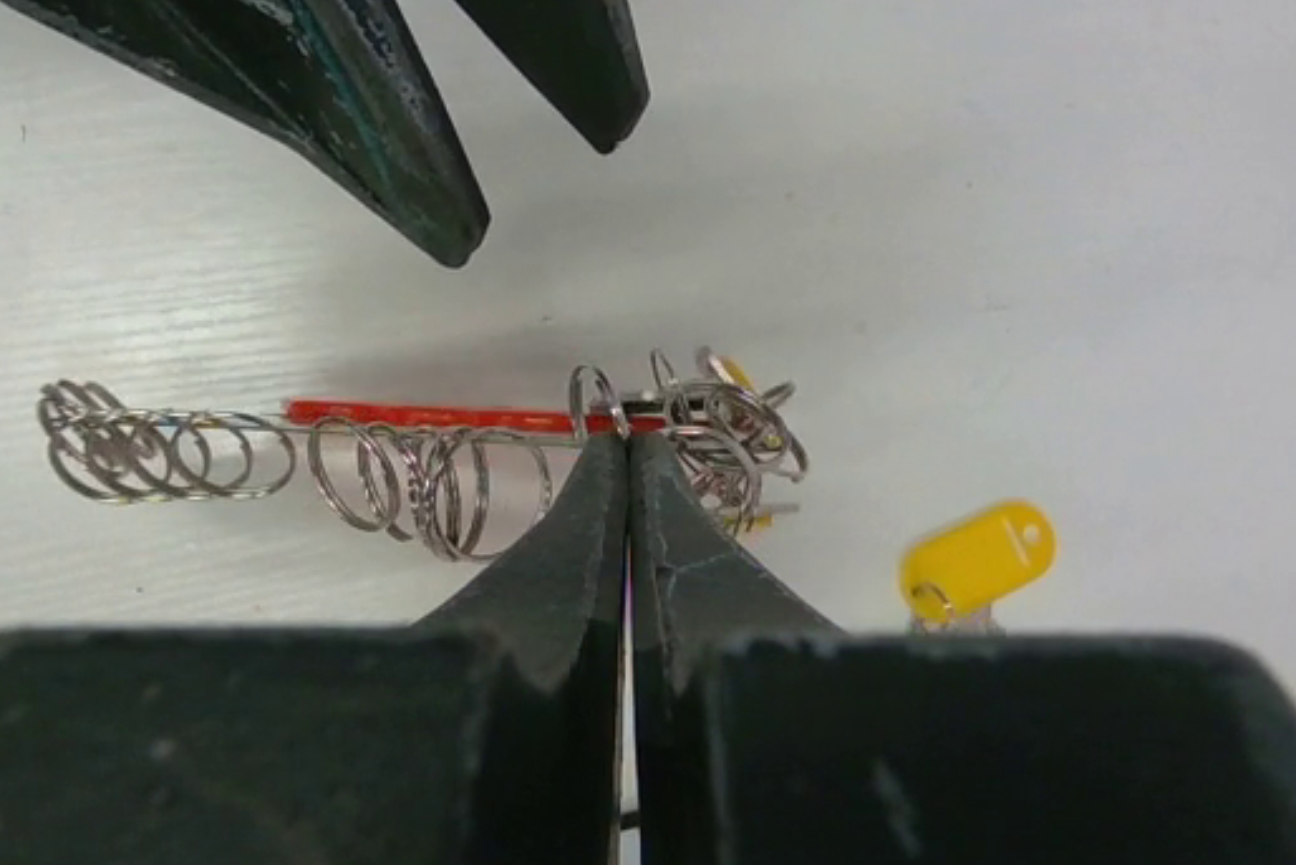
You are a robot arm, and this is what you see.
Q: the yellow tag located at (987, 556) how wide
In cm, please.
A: ~2.2 cm.
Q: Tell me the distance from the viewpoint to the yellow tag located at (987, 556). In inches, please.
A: ~10.8 in.
